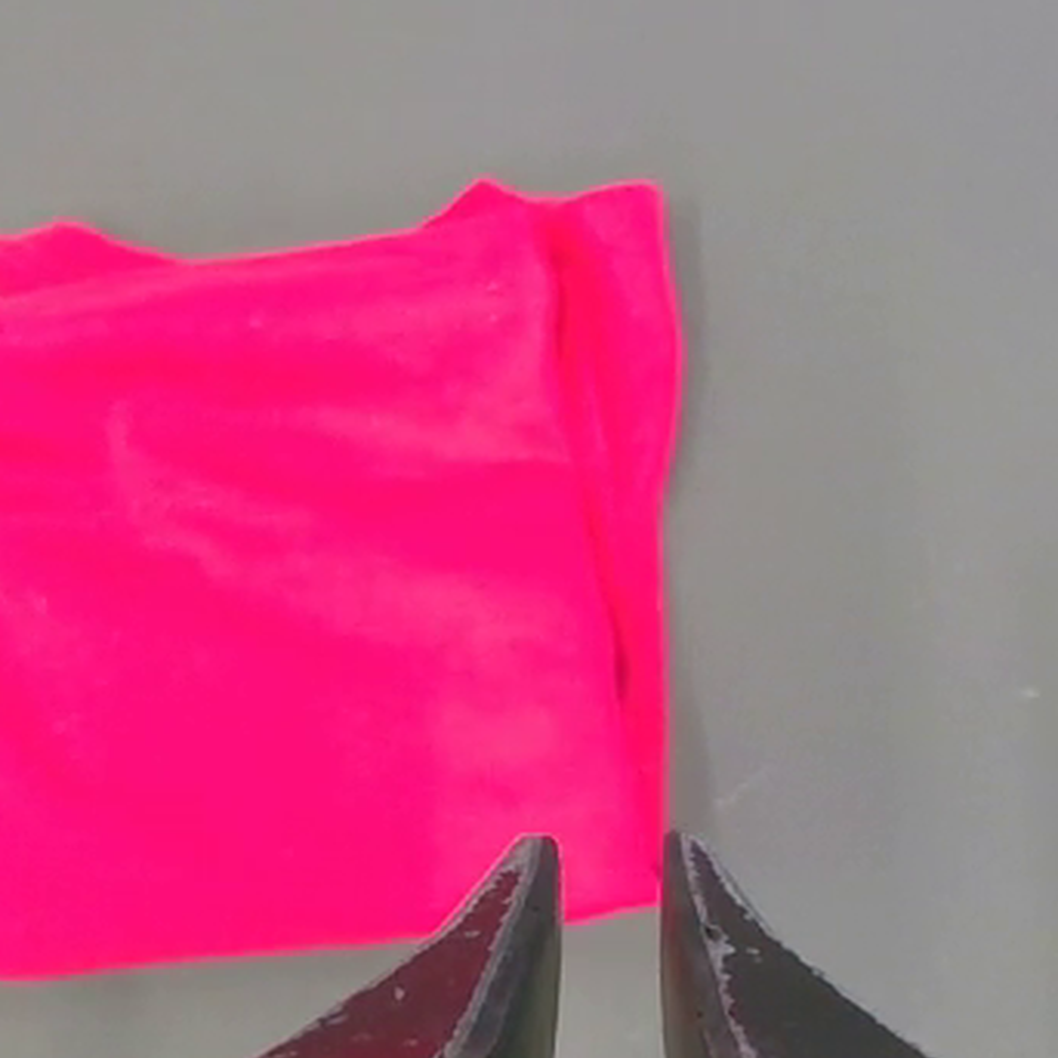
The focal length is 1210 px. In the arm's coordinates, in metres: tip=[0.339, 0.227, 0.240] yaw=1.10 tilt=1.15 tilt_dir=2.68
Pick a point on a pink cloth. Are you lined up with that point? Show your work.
Pink cloth: at (272, 547)
Where the gripper would land if lowered straight down: (639, 964)
Offset right in the picture ≈ -0.107 m
Offset up in the picture ≈ 0.117 m
Picture right, in the arm's axes = (cos(yaw), sin(yaw)) = (cos(1.10), sin(1.10)) = (0.454, 0.891)
Picture up, in the arm's axes = (-sin(yaw), cos(yaw)) = (-0.891, 0.454)
Move = offset right * picture right + offset up * picture up = -0.107 * (0.454, 0.891) + 0.117 * (-0.891, 0.454) = (-0.153, -0.042) m
Goal = tip + move = (0.339, 0.227) + (-0.153, -0.042) = (0.186, 0.185) m
Distance to move = sqrt((-0.153)^2 + (-0.042)^2) = 0.159 m
Lined up (within 0.02 m)? 0.159 >= 0.02, so no
